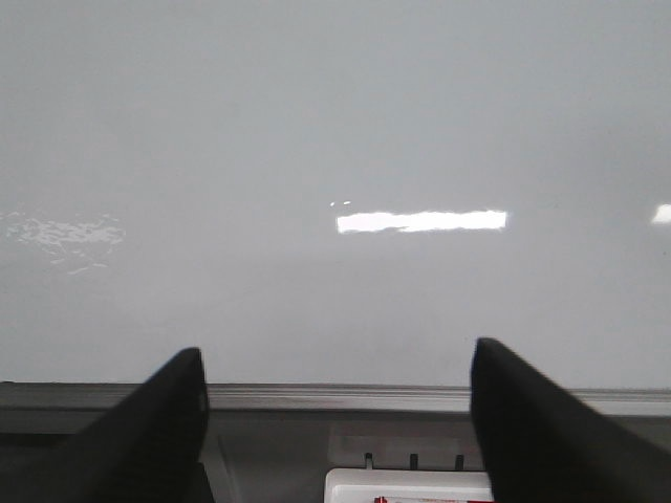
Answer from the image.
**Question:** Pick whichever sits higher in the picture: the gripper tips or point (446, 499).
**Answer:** the gripper tips

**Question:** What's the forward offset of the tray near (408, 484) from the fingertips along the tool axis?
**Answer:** 250 millimeters

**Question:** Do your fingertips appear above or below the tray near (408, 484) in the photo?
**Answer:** above

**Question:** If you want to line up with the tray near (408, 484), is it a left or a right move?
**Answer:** right

